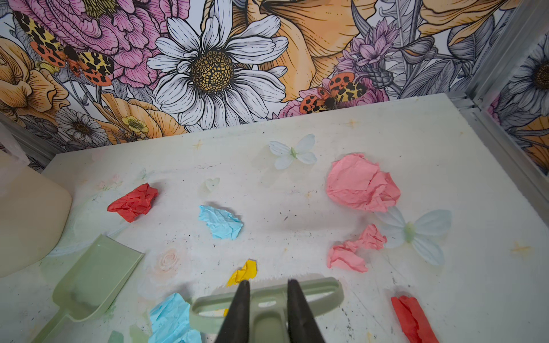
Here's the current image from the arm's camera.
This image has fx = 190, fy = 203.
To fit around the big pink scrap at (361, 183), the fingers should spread 7.7 centimetres.
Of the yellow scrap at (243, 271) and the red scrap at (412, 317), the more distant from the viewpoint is the yellow scrap.
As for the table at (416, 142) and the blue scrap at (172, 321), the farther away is the table.
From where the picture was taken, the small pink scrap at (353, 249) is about 27.5 centimetres away.
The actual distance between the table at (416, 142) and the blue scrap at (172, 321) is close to 50.3 centimetres.
